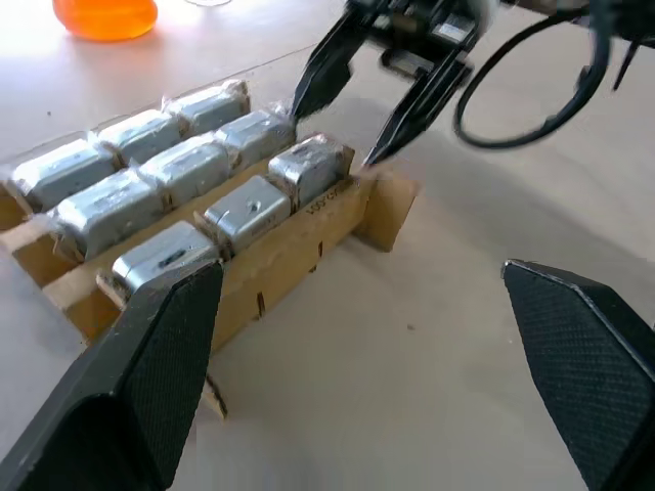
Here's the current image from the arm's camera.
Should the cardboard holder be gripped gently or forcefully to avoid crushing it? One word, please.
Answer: Gently
Estimate the distance between the camera and the point at (408, 104). No need to be exact.
Answer: around 8 inches
What is the depth value of the point at (298, 246)? No need to be exact.
Answer: around 8 inches
Compute the depth of the point at (361, 208) in camera coordinates. No need to be exact.
Answer: around 9 inches
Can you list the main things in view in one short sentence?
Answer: There are rows of shiny metallic blocks in cardboard, black gripper fingers, a black cable and something orange on a pale surface.
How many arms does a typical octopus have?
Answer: Eight arms
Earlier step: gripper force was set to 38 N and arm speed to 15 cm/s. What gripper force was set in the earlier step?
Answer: 38 N
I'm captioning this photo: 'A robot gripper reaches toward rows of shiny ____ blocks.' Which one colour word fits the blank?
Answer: Silver
